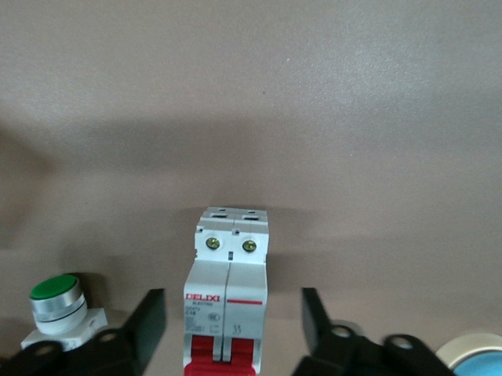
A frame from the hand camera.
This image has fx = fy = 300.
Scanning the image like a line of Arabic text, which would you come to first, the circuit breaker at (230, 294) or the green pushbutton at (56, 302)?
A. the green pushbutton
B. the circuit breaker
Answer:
B
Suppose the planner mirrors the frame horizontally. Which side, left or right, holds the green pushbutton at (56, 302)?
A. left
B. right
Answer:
B
